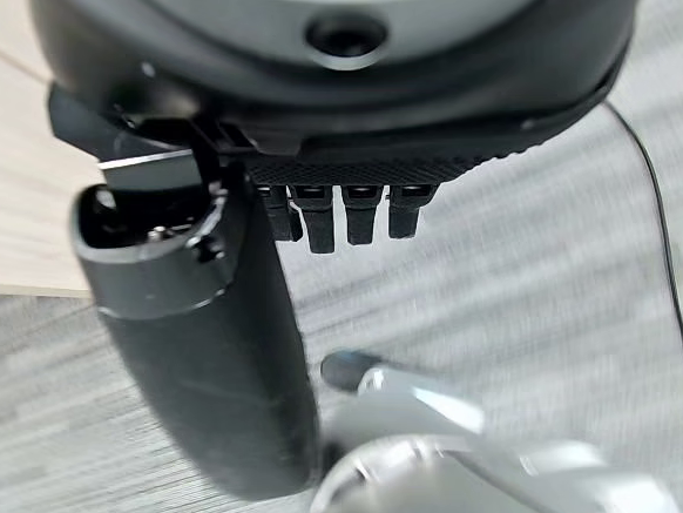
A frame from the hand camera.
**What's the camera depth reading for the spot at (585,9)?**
4.6 cm

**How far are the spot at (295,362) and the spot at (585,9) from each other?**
7.2 cm

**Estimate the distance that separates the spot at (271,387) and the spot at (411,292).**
52.2 cm

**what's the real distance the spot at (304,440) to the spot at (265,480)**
1.5 cm

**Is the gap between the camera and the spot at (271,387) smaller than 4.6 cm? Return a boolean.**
false

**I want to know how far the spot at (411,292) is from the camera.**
57.2 cm

